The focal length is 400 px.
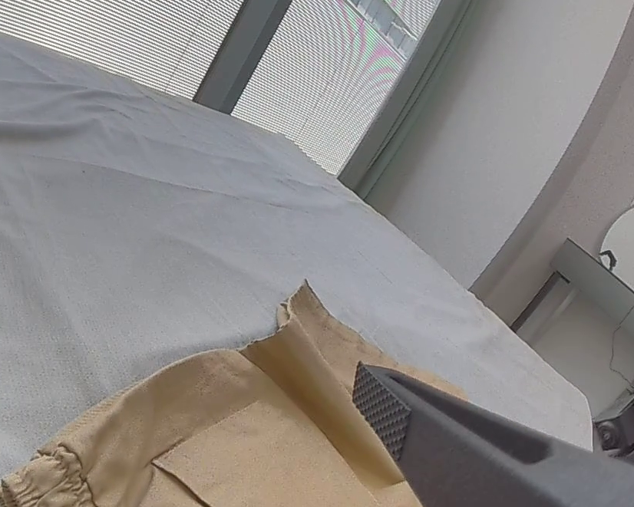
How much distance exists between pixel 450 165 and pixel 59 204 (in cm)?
201.2

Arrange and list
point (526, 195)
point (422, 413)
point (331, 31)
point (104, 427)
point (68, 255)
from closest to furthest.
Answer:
point (422, 413), point (104, 427), point (68, 255), point (331, 31), point (526, 195)

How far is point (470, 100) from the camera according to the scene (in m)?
2.00

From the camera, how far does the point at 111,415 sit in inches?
6.65

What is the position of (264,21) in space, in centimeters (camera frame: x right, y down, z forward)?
(-14.3, -83.0, 129.3)

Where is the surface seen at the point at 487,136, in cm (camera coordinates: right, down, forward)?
(87.2, -53.4, 198.1)

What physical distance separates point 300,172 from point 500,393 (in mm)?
818

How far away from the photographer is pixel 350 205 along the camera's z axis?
123.0cm

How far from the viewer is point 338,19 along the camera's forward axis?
5.151 ft

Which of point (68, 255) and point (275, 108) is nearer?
point (68, 255)

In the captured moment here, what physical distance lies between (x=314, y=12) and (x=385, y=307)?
130.8cm

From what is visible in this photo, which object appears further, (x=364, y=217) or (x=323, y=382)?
(x=364, y=217)

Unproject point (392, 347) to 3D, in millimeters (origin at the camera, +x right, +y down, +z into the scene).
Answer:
(104, 125, 564)

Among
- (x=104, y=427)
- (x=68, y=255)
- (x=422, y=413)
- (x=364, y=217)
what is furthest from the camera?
(x=364, y=217)

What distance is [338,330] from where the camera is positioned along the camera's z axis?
1.617ft

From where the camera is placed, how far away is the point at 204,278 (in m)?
0.41

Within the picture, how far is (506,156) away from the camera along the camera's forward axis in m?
1.95

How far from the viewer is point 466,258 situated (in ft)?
6.77

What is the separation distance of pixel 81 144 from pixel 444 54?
201.1 cm

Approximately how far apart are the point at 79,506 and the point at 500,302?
2.75 m

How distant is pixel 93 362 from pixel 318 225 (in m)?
0.64

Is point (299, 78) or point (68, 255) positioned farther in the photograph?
point (299, 78)

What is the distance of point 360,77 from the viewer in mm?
1892
